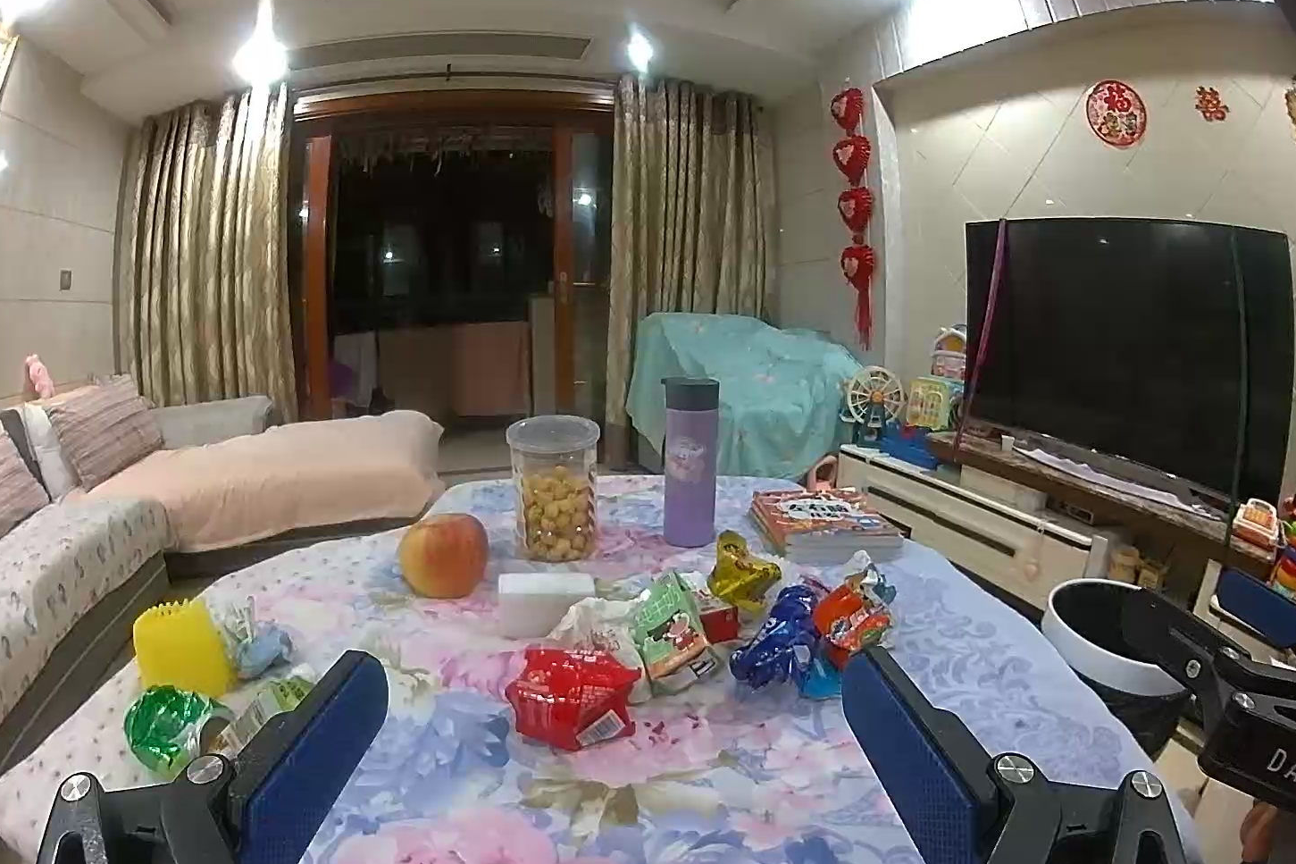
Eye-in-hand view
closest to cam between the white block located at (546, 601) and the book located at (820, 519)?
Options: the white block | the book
the white block

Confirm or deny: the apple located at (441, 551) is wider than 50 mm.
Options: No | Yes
Yes

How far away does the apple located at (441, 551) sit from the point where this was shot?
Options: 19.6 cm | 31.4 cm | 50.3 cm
50.3 cm

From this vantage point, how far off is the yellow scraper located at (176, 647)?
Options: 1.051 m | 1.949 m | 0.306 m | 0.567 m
0.306 m

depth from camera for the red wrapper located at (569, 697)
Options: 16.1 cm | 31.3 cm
31.3 cm

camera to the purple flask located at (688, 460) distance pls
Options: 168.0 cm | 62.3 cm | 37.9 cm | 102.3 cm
62.3 cm

